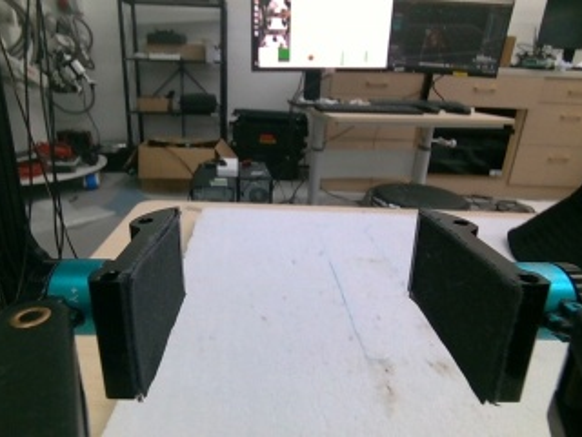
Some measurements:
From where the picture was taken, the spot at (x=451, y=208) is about 1274 millimeters away.
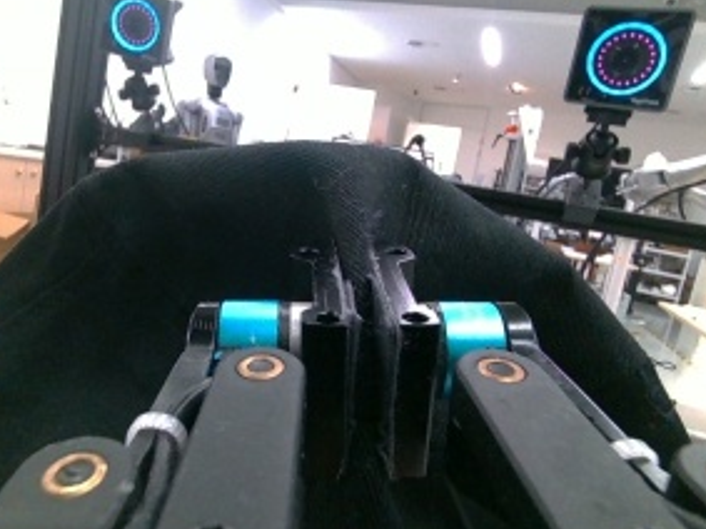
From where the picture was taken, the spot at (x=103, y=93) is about 1115 millimeters away.
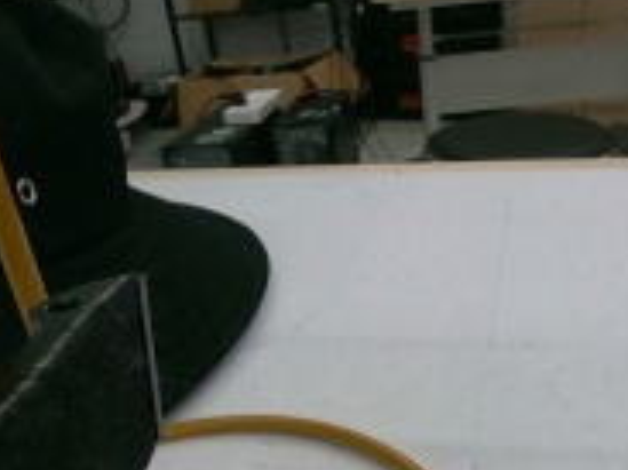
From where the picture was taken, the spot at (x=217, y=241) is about 365 millimeters away.
